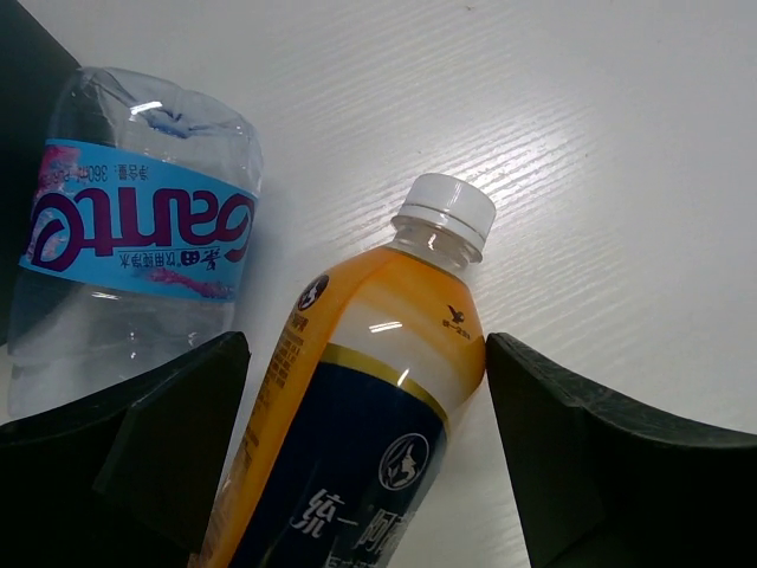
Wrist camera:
the blue-and-pink label depth estimate ... 12.4 cm
the blue-labelled bottle at pixel (146, 198) depth estimate ... 12.5 cm
lateral correction for the blue-labelled bottle at pixel (146, 198) ... left: 5.8 cm
